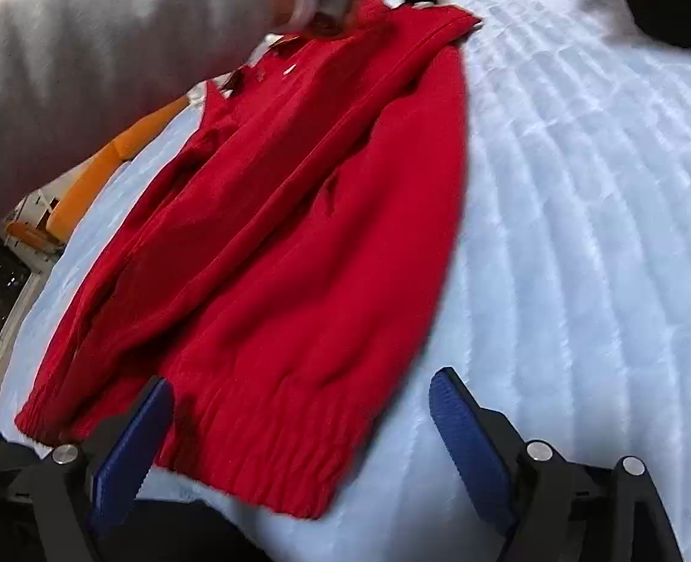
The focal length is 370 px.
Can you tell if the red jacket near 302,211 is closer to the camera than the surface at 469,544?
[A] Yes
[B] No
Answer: [B] No
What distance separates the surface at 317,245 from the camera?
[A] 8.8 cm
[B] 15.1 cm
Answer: [B] 15.1 cm
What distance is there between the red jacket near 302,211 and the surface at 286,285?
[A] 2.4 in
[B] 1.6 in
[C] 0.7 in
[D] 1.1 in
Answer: [A] 2.4 in
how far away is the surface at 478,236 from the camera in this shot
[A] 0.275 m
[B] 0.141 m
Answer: [B] 0.141 m
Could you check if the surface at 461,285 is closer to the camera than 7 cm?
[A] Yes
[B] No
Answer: [B] No
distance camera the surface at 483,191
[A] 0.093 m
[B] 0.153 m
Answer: [B] 0.153 m
